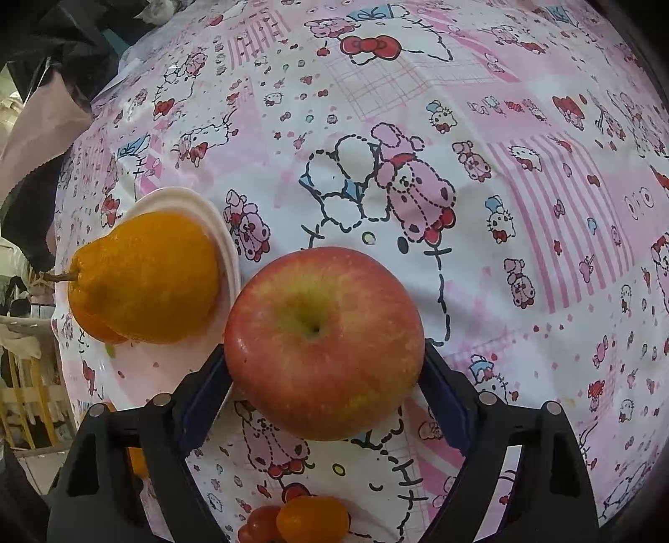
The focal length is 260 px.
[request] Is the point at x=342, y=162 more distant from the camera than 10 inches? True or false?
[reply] false
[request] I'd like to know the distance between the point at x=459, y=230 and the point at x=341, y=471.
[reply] roughly 154 millimetres
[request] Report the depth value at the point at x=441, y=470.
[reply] roughly 103 millimetres
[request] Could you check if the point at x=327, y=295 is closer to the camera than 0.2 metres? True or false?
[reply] true
